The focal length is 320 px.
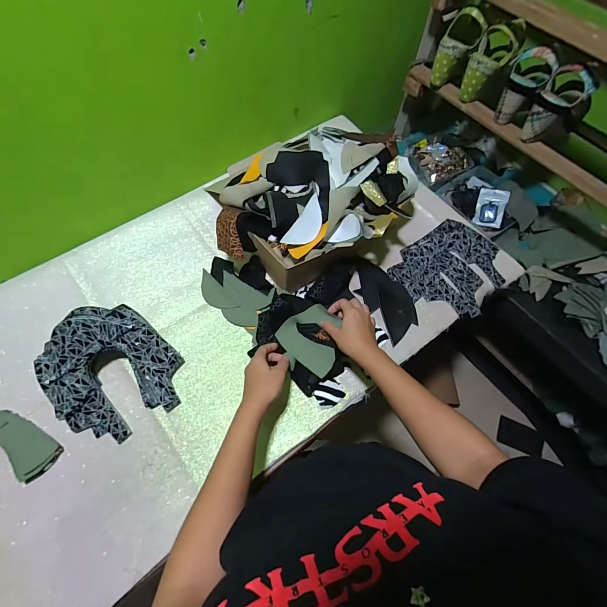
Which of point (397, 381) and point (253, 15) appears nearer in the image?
point (397, 381)

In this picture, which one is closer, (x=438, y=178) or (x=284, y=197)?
(x=284, y=197)

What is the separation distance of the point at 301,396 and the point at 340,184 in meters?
0.40

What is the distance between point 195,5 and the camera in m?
0.50

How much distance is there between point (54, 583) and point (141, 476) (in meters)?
0.16

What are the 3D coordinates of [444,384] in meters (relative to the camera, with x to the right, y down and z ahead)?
(0.569, 0.329, 1.297)

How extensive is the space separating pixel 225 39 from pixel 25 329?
64.2 centimetres

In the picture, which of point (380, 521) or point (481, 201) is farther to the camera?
point (481, 201)

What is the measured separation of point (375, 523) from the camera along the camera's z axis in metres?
0.20

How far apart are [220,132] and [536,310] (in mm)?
853

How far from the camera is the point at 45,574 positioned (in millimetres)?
451

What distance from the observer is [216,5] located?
51.2cm

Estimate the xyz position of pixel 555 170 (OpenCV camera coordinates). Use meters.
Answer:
(0.531, -0.279, 0.680)

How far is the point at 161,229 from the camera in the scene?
0.71m

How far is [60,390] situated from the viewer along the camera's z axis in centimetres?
50.7

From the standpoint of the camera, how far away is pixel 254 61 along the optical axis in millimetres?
626

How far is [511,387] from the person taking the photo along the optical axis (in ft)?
4.18

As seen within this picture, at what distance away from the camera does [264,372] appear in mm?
482

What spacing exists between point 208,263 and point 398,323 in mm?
413

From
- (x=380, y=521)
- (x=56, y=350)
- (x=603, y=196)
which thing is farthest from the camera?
(x=603, y=196)

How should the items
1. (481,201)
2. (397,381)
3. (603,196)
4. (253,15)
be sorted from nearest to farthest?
(397,381) < (253,15) < (603,196) < (481,201)

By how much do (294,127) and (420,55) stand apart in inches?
14.70

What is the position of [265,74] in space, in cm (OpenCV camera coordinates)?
(-7.8, -47.0, 66.3)
